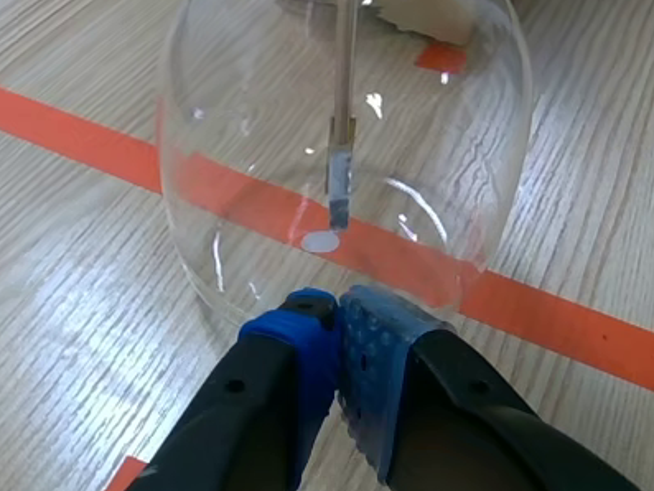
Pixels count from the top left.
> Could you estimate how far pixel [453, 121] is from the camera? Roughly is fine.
25 cm
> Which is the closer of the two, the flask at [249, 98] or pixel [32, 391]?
pixel [32, 391]
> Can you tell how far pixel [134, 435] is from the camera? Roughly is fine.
16 cm
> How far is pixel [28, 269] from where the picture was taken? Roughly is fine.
20 cm
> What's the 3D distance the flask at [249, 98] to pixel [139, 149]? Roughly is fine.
5 cm
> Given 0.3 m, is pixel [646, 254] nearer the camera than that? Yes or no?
yes
